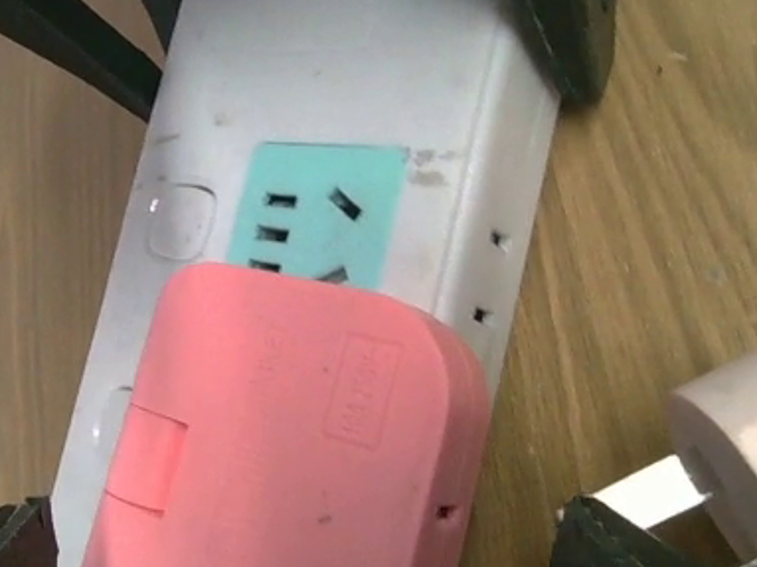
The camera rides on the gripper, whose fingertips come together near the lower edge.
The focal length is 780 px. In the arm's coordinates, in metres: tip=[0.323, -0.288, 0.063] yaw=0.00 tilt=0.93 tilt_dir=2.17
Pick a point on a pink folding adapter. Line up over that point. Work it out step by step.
Pink folding adapter: pixel (271, 562)
Where the gripper would land: (322, 548)
Offset right in the image ≈ -0.008 m
Offset up in the image ≈ -0.002 m
Image right, in the arm's axes = (cos(yaw), sin(yaw)) = (cos(0.00), sin(0.00)) = (1.000, 0.000)
Image up, in the arm's axes = (-sin(yaw), cos(yaw)) = (0.000, 1.000)
Move = offset right × image right + offset up × image up = -0.008 × (1.000, 0.000) + (-0.002) × (0.000, 1.000) = (-0.008, -0.002) m
Goal = tip + move = (0.323, -0.288) + (-0.008, -0.002) = (0.315, -0.290) m
Length of the move = √((-0.008)² + (-0.002)²) = 0.008 m
Already lined up (within 0.02 m)? 0.008 < 0.02, so yes
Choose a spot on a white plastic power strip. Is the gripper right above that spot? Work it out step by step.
White plastic power strip: pixel (364, 36)
Where the gripper would land: (322, 548)
Offset right in the image ≈ -0.001 m
Offset up in the image ≈ 0.083 m
Image right, in the arm's axes = (cos(yaw), sin(yaw)) = (cos(0.00), sin(0.00)) = (1.000, 0.000)
Image up, in the arm's axes = (-sin(yaw), cos(yaw)) = (0.000, 1.000)
Move = offset right × image right + offset up × image up = -0.001 × (1.000, 0.000) + 0.083 × (0.000, 1.000) = (-0.001, 0.083) m
Goal = tip + move = (0.323, -0.288) + (-0.001, 0.083) = (0.322, -0.205) m
Length of the move = √((-0.001)² + 0.083²) = 0.083 m
Lined up (within 0.02 m)? 0.083 ≥ 0.02, so no
